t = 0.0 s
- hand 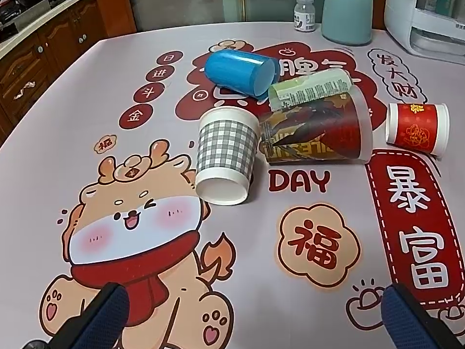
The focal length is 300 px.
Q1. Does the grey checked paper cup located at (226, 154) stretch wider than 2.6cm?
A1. yes

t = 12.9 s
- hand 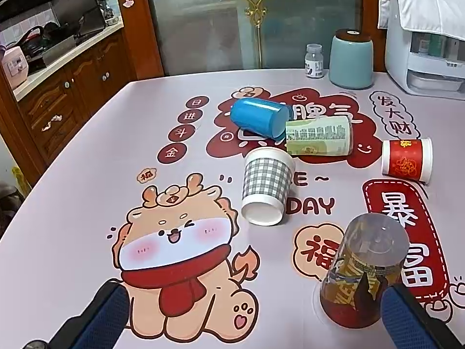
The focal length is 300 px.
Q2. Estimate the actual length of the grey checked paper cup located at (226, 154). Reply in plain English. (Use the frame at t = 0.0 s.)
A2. Around 10.5cm, longest side.

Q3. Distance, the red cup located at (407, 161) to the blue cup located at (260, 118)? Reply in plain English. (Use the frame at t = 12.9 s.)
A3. 25.6cm or so.

